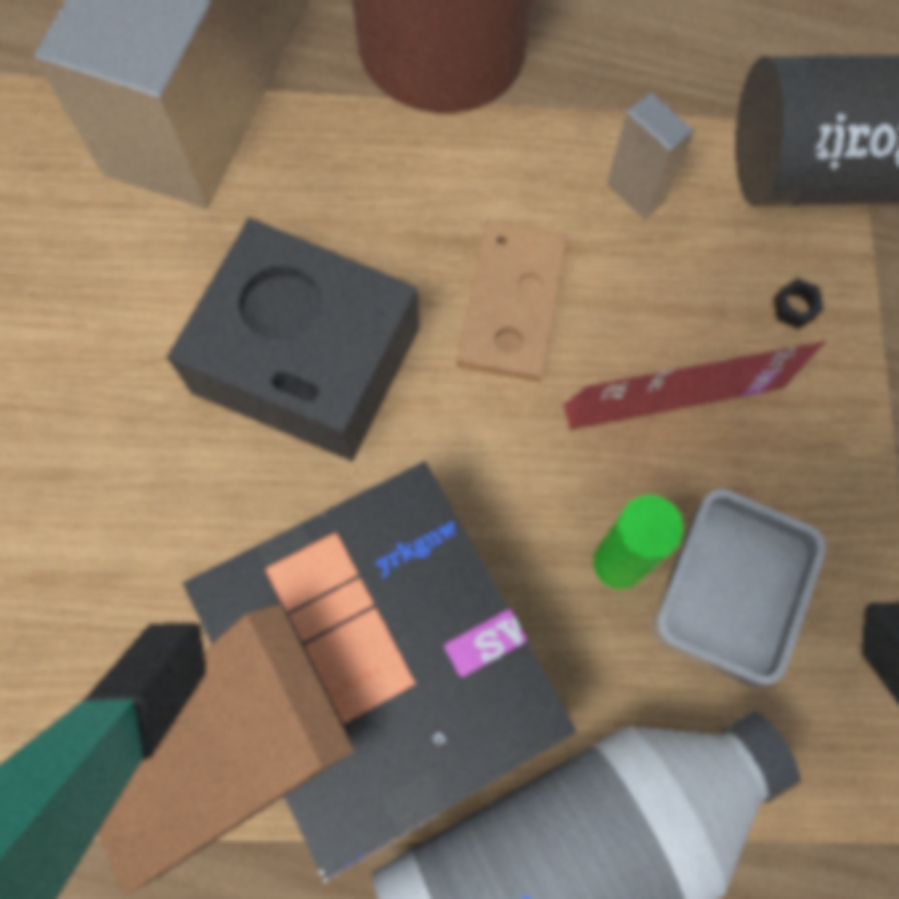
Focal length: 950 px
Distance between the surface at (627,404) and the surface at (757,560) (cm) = 8.5
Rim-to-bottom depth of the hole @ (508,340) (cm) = 0.6
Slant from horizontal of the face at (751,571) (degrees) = 0
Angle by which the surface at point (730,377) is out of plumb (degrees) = 0
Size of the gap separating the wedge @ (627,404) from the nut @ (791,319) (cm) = 2.0
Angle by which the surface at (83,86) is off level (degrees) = 89
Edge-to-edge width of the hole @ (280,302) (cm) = 3.2
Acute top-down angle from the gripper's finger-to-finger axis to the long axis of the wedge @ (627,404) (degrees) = 12
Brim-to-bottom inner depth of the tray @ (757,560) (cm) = 1.2
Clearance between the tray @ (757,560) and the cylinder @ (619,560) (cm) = 0.9
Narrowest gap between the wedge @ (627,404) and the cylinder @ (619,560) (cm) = 4.9
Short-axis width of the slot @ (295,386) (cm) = 0.8
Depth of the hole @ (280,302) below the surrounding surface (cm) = 0.9
